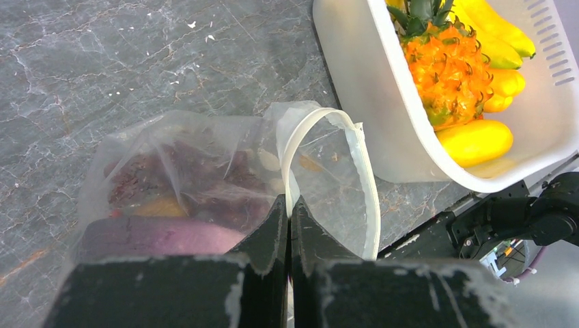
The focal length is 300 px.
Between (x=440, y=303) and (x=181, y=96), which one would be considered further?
(x=181, y=96)

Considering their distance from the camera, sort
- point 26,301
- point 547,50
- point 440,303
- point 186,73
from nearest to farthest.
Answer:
point 440,303 < point 26,301 < point 186,73 < point 547,50

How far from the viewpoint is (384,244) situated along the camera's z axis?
15.48 inches

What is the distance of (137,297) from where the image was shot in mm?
31

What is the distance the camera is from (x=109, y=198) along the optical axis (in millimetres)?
286

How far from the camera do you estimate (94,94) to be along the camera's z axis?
0.974 feet

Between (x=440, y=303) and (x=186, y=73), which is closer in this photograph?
(x=440, y=303)

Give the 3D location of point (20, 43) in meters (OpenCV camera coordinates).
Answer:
(-0.263, -0.117, 0.281)

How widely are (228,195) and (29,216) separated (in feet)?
0.576

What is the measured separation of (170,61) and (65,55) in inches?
3.87

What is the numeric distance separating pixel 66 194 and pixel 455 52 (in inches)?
15.29

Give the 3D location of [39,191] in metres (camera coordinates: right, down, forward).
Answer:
(-0.233, 0.025, 0.268)

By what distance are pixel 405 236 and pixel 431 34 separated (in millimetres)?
259

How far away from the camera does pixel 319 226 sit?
10.2 cm

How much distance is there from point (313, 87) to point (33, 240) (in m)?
0.337

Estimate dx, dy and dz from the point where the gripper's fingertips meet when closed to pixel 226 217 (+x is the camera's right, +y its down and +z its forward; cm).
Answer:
(-6.4, 3.3, 13.8)

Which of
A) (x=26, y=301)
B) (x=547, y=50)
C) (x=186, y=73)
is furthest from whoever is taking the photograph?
(x=547, y=50)

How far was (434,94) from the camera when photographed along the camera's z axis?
27.5cm

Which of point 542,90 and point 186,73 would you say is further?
point 542,90

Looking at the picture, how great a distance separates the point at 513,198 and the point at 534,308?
197mm

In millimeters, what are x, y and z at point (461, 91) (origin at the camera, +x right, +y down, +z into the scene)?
(154, -68, 271)

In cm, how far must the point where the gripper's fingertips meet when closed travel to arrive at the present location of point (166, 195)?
19.9

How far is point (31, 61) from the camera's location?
0.282 m

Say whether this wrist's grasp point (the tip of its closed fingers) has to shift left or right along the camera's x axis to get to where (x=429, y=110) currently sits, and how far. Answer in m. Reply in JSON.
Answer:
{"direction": "right", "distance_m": 0.134}

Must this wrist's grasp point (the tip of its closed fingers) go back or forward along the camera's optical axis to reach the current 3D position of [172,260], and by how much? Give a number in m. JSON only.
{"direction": "back", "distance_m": 0.116}

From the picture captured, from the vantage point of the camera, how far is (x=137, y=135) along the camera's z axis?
0.996ft

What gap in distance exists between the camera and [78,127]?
0.287m
